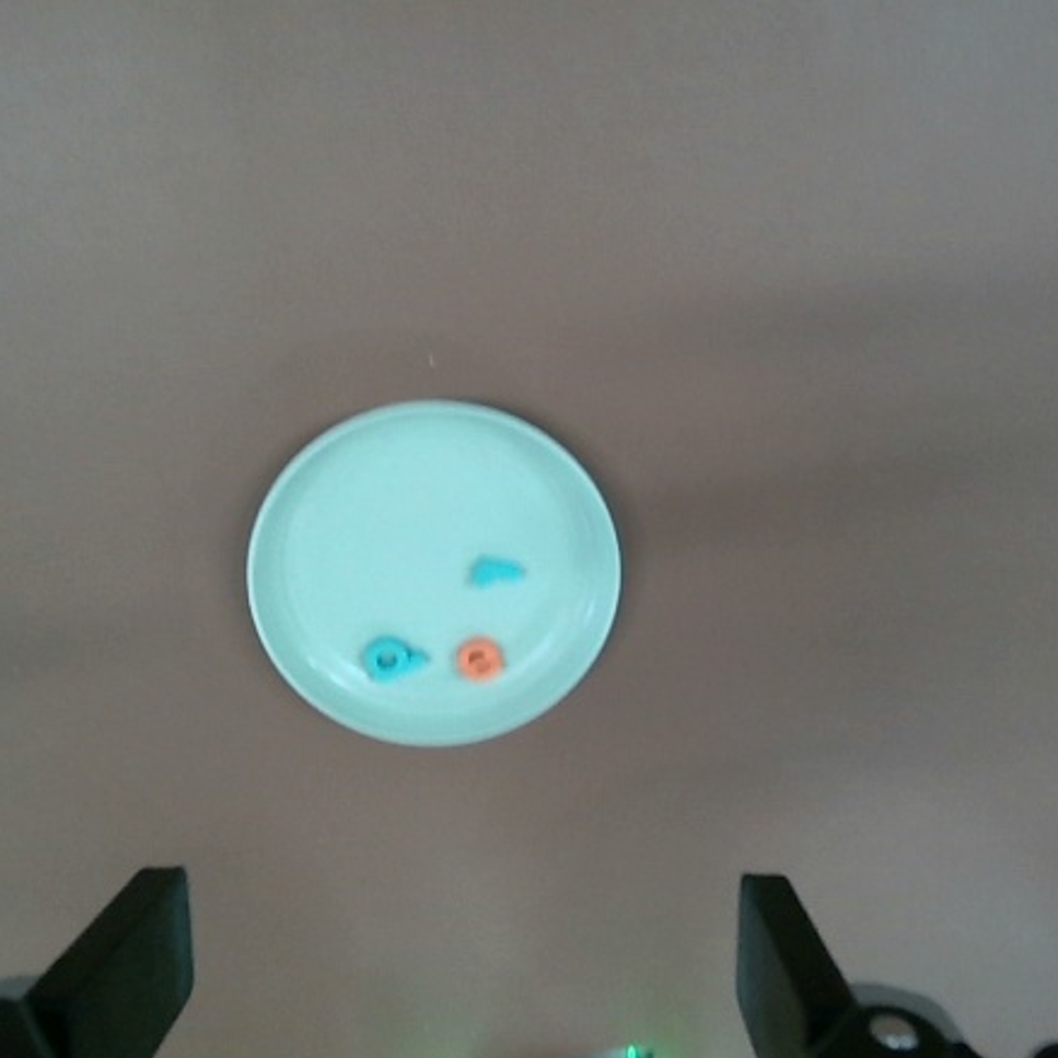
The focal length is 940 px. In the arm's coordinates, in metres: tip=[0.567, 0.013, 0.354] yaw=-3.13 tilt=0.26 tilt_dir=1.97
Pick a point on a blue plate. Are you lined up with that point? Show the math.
Blue plate: at (436, 551)
Where the gripper would land: (438, 438)
Offset right in the image ≈ -0.004 m
Offset up in the image ≈ -0.066 m
Image right, in the arm's axes = (cos(yaw), sin(yaw)) = (cos(-3.13), sin(-3.13)) = (-1.000, -0.012)
Image up, in the arm's axes = (-sin(yaw), cos(yaw)) = (0.012, -1.000)
Move = offset right * image right + offset up * image up = -0.004 * (-1.000, -0.012) + (-0.066) * (0.012, -1.000) = (0.003, 0.066) m
New position = tip + move = (0.567, 0.013) + (0.003, 0.066) = (0.570, 0.079) m
Length of the move = sqrt(0.003^2 + 0.066^2) = 0.066 m
Lined up (within 0.02 m)? 0.066 >= 0.02, so no
